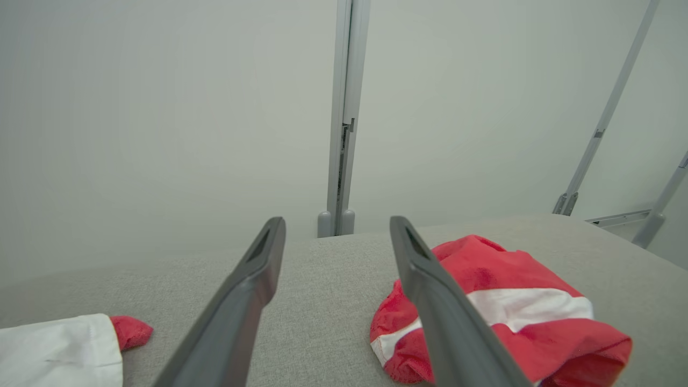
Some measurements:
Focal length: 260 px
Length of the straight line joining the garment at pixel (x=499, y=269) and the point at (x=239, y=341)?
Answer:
~20.6 centimetres
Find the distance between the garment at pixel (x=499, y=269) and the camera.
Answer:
~20.4 centimetres
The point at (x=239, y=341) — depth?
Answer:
~6.3 centimetres
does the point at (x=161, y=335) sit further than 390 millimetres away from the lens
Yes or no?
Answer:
No
